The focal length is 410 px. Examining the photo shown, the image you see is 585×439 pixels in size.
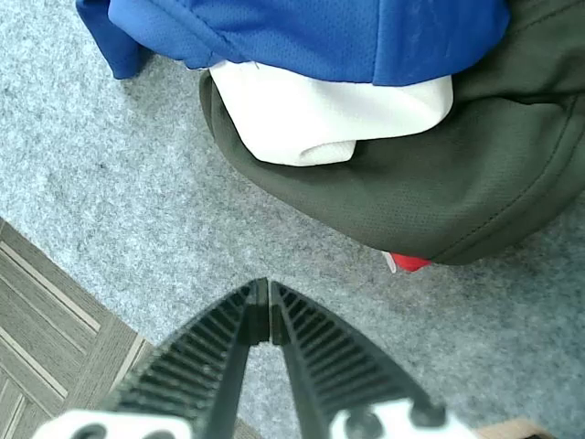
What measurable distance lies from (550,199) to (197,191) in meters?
0.178

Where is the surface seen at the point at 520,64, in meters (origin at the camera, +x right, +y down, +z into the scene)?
(0.087, -0.059, 0.156)

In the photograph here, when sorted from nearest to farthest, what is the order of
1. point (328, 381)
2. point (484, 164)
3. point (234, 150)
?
point (328, 381) < point (484, 164) < point (234, 150)

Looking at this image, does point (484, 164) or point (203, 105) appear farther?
point (203, 105)

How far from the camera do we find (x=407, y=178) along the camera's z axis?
6.58 inches

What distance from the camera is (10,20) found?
0.987 feet

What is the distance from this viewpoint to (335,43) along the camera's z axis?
0.128 meters

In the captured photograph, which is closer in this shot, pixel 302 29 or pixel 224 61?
pixel 302 29

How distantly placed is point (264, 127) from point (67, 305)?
1.248 metres

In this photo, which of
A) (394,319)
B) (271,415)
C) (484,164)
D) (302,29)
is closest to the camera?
(302,29)

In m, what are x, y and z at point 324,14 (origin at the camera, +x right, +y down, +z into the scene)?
(0.010, -0.061, 0.124)

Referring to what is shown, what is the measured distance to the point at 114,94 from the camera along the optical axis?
268 mm

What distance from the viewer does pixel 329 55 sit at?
132 mm

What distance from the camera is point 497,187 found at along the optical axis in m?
0.154

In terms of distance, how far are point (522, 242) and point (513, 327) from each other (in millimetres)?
38

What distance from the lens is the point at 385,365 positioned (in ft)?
0.294

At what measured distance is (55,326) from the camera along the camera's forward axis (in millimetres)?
1215

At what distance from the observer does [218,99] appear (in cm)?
17.8

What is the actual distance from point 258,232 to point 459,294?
10.8cm

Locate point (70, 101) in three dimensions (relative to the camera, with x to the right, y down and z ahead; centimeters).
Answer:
(-14.9, -8.1, 28.1)

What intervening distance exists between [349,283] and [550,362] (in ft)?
0.308

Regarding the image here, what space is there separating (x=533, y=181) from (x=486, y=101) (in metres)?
0.036

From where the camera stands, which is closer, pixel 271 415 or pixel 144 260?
pixel 271 415
